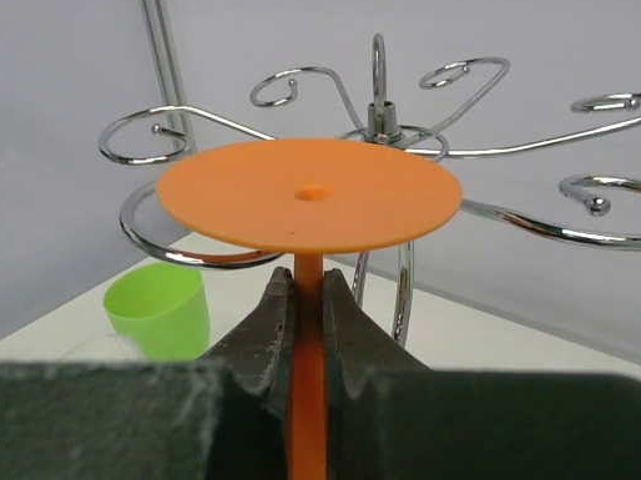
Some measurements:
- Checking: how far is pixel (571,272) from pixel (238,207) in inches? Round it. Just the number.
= 21
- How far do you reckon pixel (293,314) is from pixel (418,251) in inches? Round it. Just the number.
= 23
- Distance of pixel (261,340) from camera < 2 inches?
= No.
